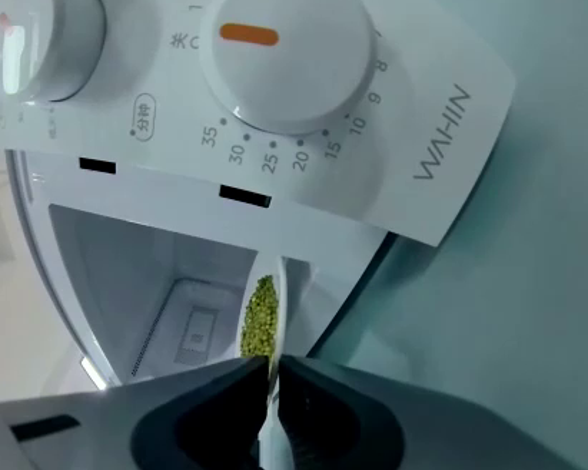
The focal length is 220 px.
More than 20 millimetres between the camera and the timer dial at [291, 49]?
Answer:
yes
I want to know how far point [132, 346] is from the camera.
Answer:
236 millimetres
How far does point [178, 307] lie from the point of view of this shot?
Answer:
381 millimetres
